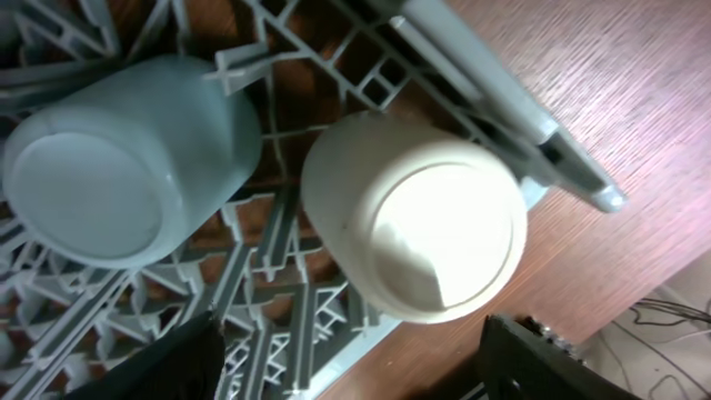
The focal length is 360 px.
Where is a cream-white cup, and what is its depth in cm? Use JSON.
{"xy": [422, 222], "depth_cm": 10.7}
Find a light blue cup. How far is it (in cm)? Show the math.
Position in the image: (122, 167)
Opposite edges: (94, 85), (178, 245)
Apparent size = √((178 − 94)² + (245 − 85)²) = 181 px
Actual size ≈ 6.1 cm
Distance from the camera = focal length × actual size ÷ apparent size = 360 × 6.1 ÷ 181 = 12.1 cm
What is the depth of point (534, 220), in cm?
25.6
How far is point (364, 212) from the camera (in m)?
0.105
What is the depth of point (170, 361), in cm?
6.8
